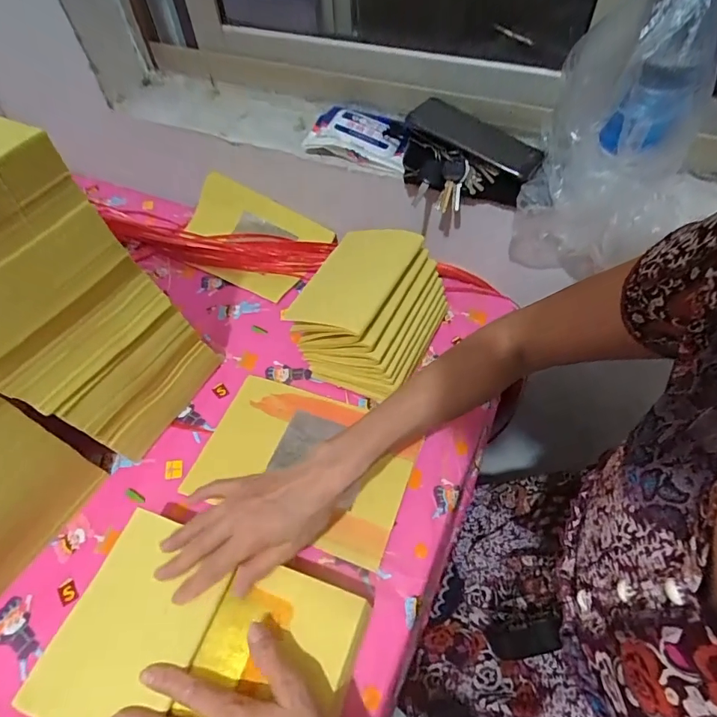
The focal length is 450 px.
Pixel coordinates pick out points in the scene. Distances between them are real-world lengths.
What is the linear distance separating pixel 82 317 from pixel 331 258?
0.849 ft

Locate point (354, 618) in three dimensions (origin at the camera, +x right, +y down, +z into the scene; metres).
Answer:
(-0.003, 0.218, 0.375)

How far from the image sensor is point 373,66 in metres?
0.605

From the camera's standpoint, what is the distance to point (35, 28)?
0.729m

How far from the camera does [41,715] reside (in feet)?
1.127

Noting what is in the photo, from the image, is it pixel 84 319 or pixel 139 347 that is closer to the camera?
pixel 84 319

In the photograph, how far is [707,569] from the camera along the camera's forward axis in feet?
0.709

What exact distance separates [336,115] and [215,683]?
64.6cm

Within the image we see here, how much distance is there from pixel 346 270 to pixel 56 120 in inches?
29.97

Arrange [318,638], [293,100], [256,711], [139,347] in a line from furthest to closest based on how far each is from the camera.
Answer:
[293,100], [139,347], [318,638], [256,711]

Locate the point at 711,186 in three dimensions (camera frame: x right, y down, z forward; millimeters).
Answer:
(413, -201, 522)

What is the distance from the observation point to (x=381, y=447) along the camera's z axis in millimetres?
396

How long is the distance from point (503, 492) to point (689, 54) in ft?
1.675

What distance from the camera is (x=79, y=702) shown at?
35.0 centimetres

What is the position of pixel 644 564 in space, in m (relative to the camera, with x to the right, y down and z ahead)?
(0.171, 0.124, 0.266)

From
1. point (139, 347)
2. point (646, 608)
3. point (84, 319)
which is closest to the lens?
point (646, 608)

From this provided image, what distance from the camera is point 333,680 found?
347 mm

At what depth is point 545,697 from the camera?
0.405m

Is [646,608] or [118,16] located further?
[118,16]

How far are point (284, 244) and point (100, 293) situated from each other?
0.326 m

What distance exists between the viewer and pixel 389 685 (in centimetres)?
38.2

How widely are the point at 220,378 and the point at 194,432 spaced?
7.6cm

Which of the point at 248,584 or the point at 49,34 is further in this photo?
the point at 49,34
